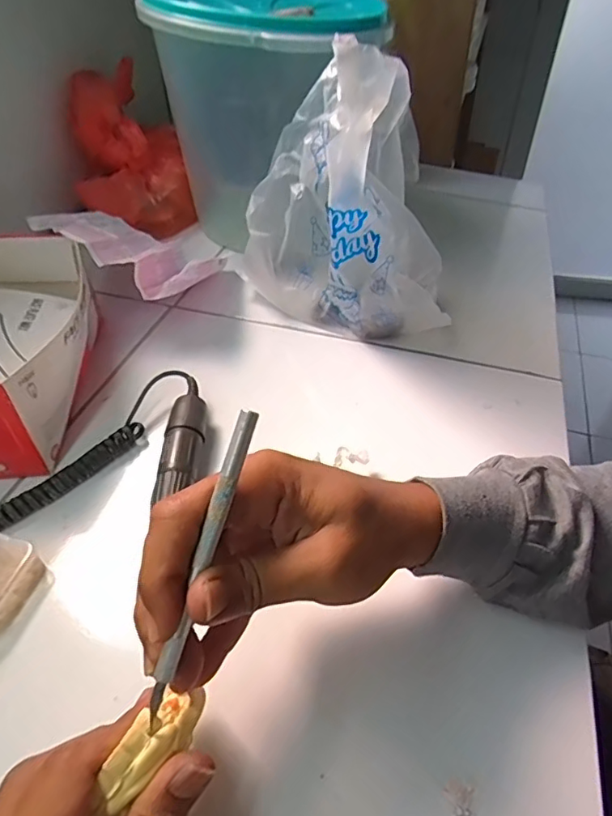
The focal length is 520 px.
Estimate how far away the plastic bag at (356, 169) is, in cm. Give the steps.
Edge pixels: (337, 36), (391, 337)
Actual size ≈ 28.2 cm
Size in pixels = sqrt((391 - 337)^2 + (337 - 36)^2) = 306 px
Depth = focal length * actual size / size in pixels = 520 * 28.2 / 306 = 47.9 cm
